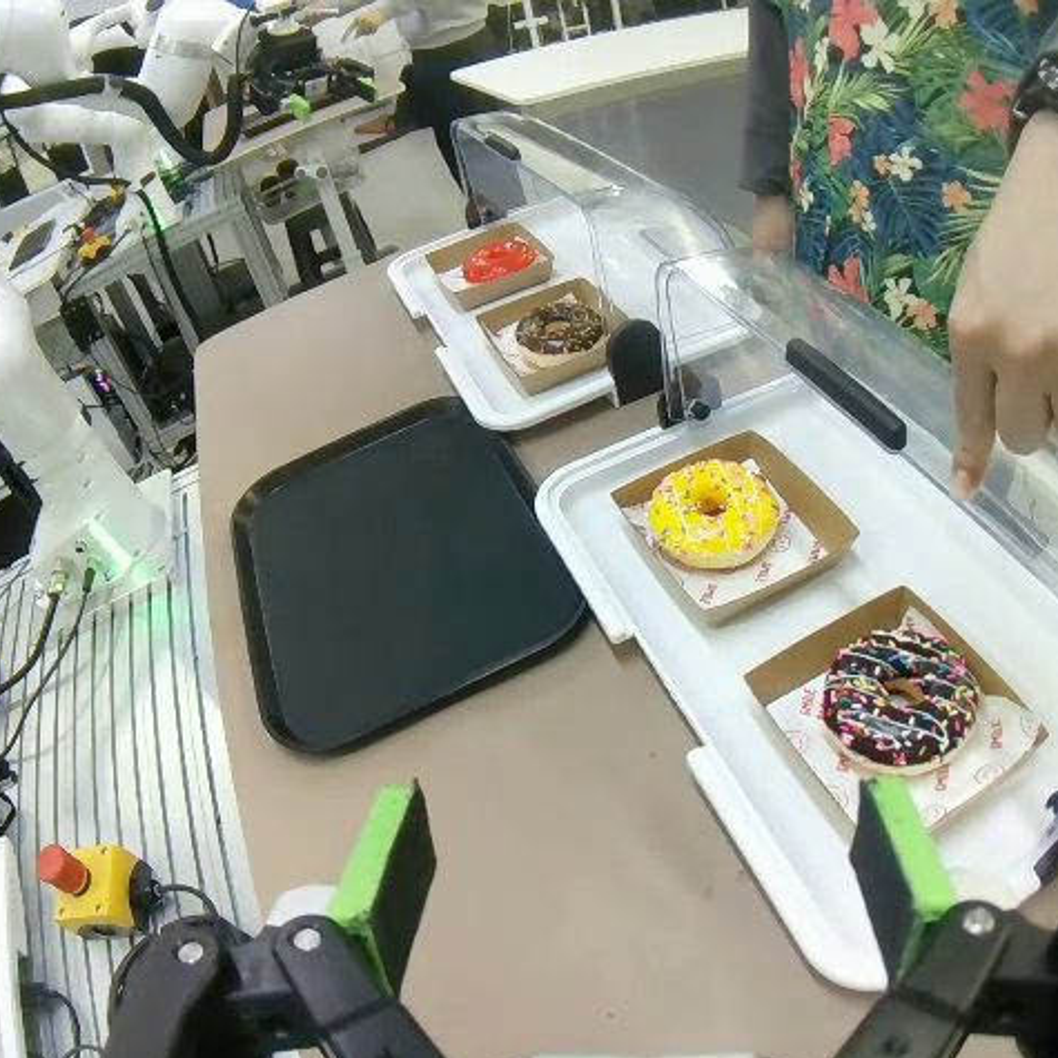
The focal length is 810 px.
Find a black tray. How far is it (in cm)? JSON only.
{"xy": [397, 566], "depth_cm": 63.8}
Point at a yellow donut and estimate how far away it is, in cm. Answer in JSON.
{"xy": [711, 511], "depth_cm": 58.5}
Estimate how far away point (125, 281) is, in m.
2.284
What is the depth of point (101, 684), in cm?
80.6
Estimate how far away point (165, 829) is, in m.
0.662
